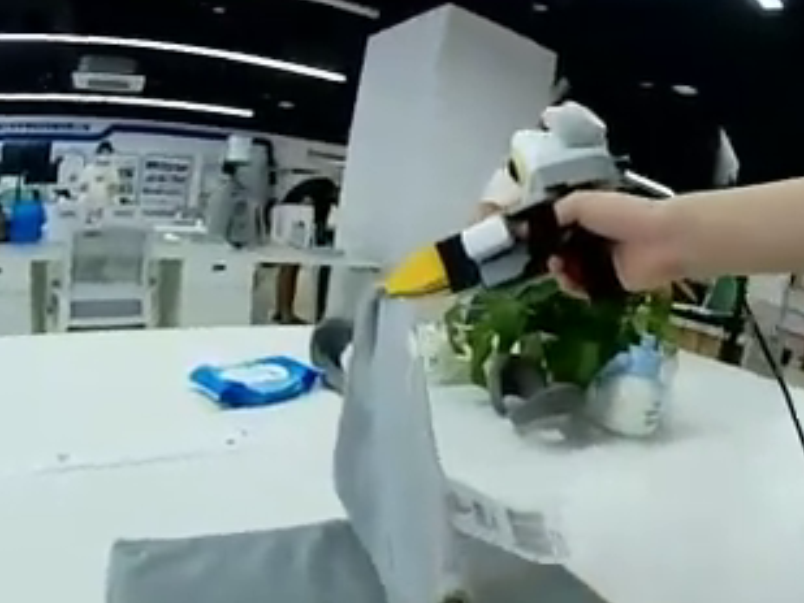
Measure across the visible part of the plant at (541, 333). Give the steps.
True size ≈ 35.7 cm
Edge pixels: (448, 333), (662, 333)
Apparent size = 662 − 448 = 214 px
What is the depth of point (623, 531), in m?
0.545
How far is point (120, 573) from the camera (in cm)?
32.2
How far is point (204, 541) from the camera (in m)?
0.389
